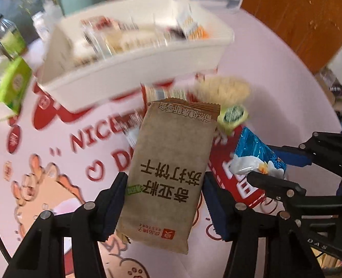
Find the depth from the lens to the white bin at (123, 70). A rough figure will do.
Somewhere near 19 centimeters.
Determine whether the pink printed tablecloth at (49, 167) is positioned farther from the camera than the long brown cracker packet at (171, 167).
Yes
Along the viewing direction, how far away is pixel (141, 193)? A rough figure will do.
Close to 10 centimeters.
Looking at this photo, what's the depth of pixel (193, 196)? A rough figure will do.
It's 11 centimeters away.
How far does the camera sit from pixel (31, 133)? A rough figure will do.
Roughly 21 centimeters.
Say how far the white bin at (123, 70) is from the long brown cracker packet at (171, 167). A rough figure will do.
That's roughly 16 centimeters.
